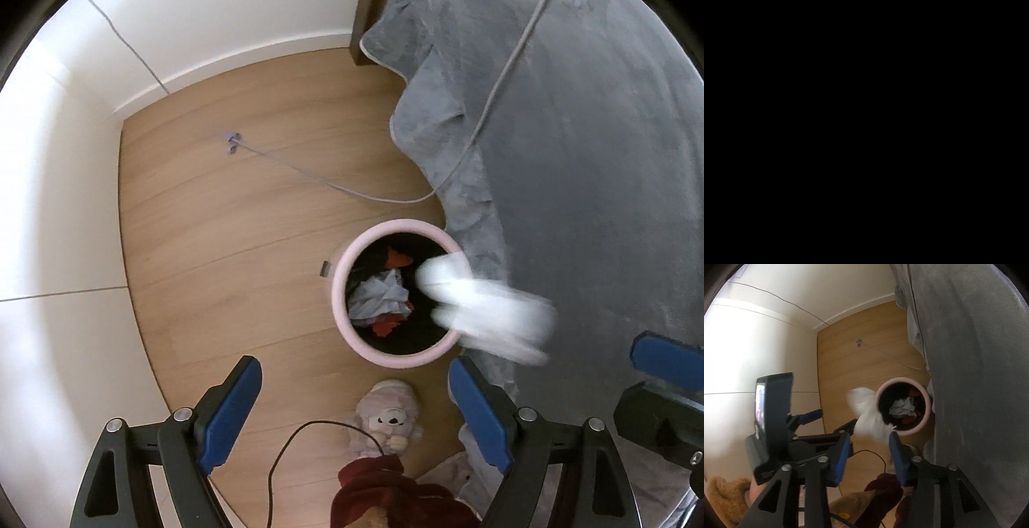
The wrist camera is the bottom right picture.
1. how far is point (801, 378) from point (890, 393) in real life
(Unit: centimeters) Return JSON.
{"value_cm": 52.3}
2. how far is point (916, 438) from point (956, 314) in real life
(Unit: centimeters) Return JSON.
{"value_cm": 55.9}
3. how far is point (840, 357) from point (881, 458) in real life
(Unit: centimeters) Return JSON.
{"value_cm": 61.5}
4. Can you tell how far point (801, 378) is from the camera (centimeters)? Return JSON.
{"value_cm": 64.8}
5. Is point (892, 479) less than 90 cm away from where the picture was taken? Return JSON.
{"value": true}
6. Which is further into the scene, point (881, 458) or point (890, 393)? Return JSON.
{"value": "point (881, 458)"}
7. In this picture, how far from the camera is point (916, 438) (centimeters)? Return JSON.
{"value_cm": 54.7}
